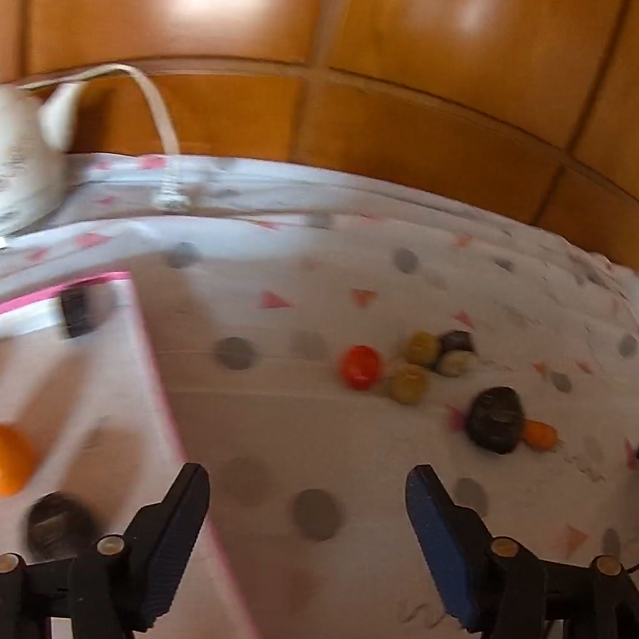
If the robot picked up the dark avocado, which horizontal direction would it need to carry it to reach the dark fruit at (x=58, y=524)? left
Does the red fruit at (x=359, y=367) have a width smaller than 0.057 meters? Write 1 for yes and 0 for no. 1
If the red fruit at (x=359, y=367) stays put, which way does the pink-rimmed white tray at (x=108, y=382) go to reach it, right or left? right
When the dark fruit at (x=58, y=524) is the comparison point, does the red fruit at (x=359, y=367) sit closer to the camera or farther from it? farther
Judging by the image, which way, down or up, should the dark fruit at (x=58, y=524) go to reach the pink-rimmed white tray at (x=108, y=382)? up
In this photo, which way must the red fruit at (x=359, y=367) travel vertically to reach the dark fruit at (x=58, y=524): up or down? down
Tell me whether the dark fruit at (x=58, y=524) needs to go down or up in the image to reach the dark avocado. up
